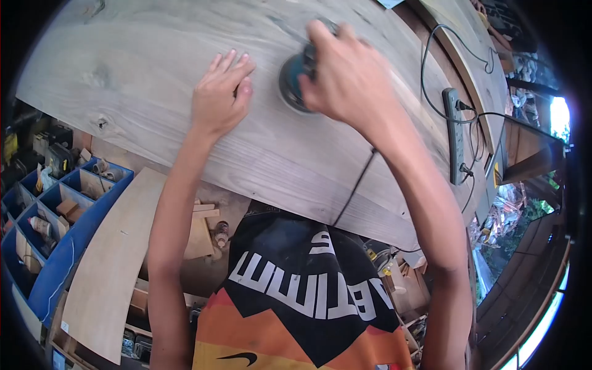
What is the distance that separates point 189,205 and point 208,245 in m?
1.047

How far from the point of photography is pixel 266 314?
7.46 inches

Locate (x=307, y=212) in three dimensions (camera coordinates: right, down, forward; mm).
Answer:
(42, 40, 415)

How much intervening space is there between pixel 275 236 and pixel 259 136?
7.72 inches

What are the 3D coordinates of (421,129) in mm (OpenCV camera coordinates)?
(345, -168, 382)

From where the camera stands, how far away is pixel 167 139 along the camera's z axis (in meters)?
0.271

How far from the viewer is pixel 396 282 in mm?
1856

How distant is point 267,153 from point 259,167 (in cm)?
3.0

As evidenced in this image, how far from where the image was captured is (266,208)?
53.5 centimetres

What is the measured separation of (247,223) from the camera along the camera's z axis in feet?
1.605

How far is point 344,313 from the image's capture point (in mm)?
202

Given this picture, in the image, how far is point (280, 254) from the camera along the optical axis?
13.21 inches

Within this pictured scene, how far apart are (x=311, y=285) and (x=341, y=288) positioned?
1.93 inches

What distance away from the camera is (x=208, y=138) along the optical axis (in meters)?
0.259

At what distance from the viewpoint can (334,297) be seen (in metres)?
0.230

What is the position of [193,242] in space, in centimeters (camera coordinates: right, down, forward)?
(-64.6, 33.3, 115.9)
